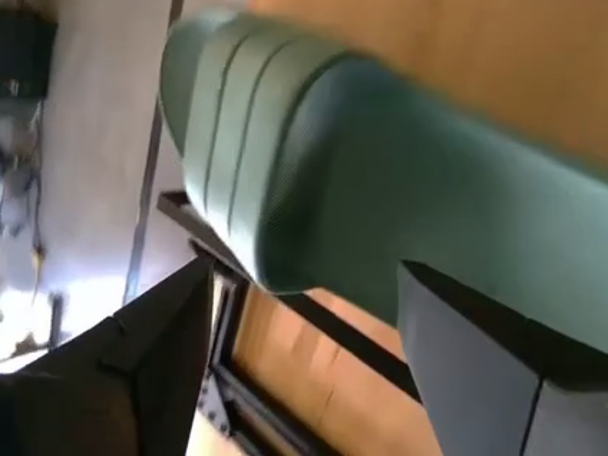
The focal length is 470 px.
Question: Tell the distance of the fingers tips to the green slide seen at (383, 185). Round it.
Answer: I'd put it at 9 centimetres.

